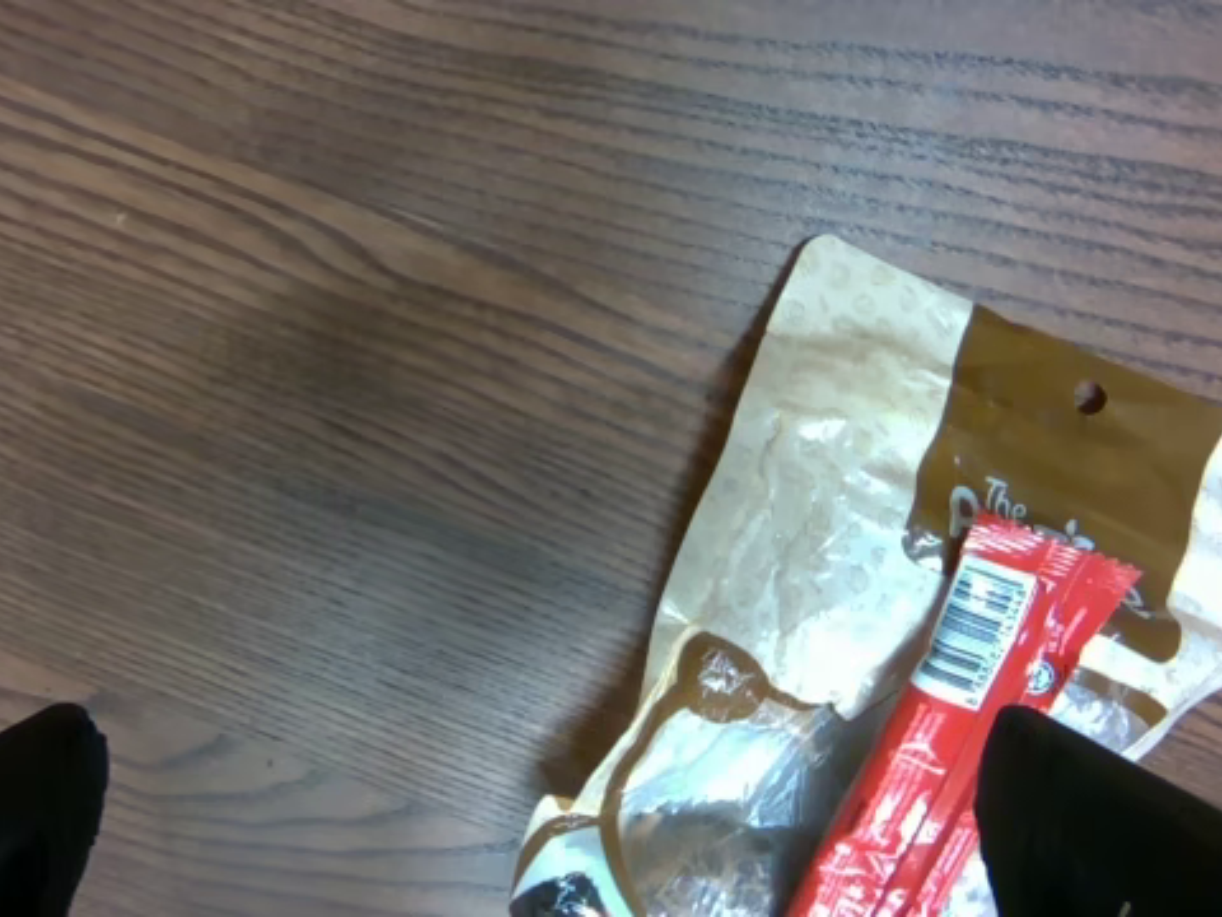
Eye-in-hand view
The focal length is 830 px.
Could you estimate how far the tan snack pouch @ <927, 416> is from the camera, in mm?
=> 194 millimetres
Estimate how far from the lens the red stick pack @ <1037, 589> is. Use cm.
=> 17.6 centimetres
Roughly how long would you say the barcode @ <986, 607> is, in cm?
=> 3.2 centimetres
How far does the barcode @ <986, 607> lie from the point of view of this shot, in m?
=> 0.178 metres
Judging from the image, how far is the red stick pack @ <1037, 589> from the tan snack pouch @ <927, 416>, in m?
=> 0.045 metres
